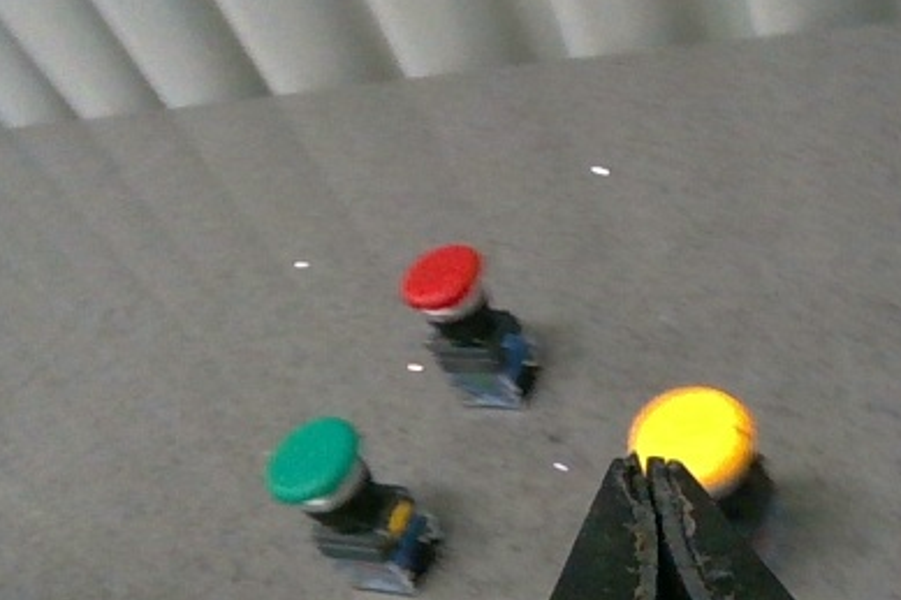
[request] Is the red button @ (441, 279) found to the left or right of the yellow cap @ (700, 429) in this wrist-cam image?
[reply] Left.
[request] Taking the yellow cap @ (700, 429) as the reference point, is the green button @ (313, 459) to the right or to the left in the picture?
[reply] Left.
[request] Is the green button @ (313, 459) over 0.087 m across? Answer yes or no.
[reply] No.
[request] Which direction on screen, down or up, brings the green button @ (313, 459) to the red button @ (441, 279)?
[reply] Up.
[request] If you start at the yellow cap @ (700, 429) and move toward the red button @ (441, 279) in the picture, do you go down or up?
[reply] Up.
